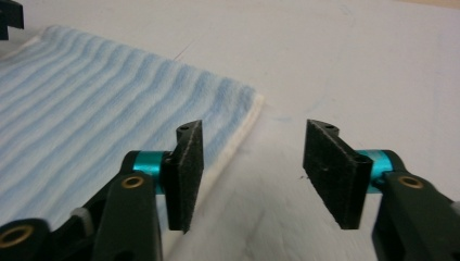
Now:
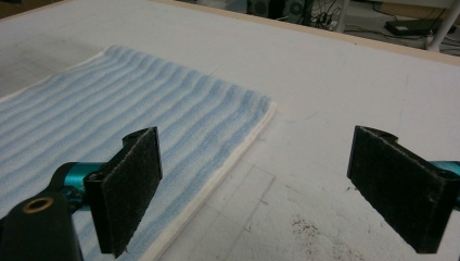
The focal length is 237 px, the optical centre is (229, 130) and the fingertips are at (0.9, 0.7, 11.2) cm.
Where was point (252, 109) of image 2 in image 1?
[230, 107]
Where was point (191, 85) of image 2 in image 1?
[148, 76]
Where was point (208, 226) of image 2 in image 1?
out of view
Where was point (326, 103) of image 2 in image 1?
[330, 88]
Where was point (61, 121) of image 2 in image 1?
out of view
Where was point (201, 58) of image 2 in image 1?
[162, 35]
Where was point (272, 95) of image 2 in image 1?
[258, 81]
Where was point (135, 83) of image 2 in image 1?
[75, 78]
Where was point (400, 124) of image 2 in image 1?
[436, 110]
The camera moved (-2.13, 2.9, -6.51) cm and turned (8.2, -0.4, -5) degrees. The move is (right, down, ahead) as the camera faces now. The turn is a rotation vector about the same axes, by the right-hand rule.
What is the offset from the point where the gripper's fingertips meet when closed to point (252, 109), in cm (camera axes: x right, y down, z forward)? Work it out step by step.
Same point in image 1: (230, 107)
Lens distortion: small
Corrected for the turn = (230, 107) rotated by (-8.2, 0.4, 5) degrees = (232, 141)
Shift in y = 141 - 109 = 32 px
Pixels from centre = 141 - 130 = 11 px
Depth = (focal length * move down - pixels from centre * move ahead) / shift = (237 * 2.9 - 11 * (-6.51)) / 32 = (687.3 - (-71.61)) / 32 = 758.91 / 32 = 23.7 cm
Right of the camera = (x - centre x) * depth / focal length = (252 - 229) * 23.7 / 237 = 2.3 cm
Down from the camera = (y - centre y) * depth / focal length = (109 - 130) * 23.7 / 237 = -2.1 cm
From the fingertips = (right, down, depth) - fingertips = (2.3, -2.1, 23.7) - (0.9, 0.7, 11.2) = (1.4, -2.8, 12.5) cm
Would the fingertips close on that exact spot? no
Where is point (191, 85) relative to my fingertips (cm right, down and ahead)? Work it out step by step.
Same point in image 1: (148, 76)
Lens distortion: small
Corrected for the turn = (148, 76) rotated by (-8.2, 0.4, 5) degrees = (155, 104)
Shift in x = 155 - 191 = -36 px
Pixels from centre = 155 - 229 = -74 px
Depth = (focal length * move right - pixels from centre * move ahead) / shift = (237 * (-2.13) - (-74) * (-6.51)) / (-36) = (-504.81 - 481.74) / (-36) = -986.55 / (-36) = 27.4 cm
Right of the camera = (x - centre x) * depth / focal length = (191 - 229) * 27.4 / 237 = -4.4 cm
Down from the camera = (y - centre y) * depth / focal length = (85 - 130) * 27.4 / 237 = -5.2 cm
From the fingertips = (right, down, depth) - fingertips = (-4.4, -5.2, 27.4) - (0.9, 0.7, 11.2) = (-5.3, -5.9, 16.2) cm
Would the fingertips close on that exact spot? no
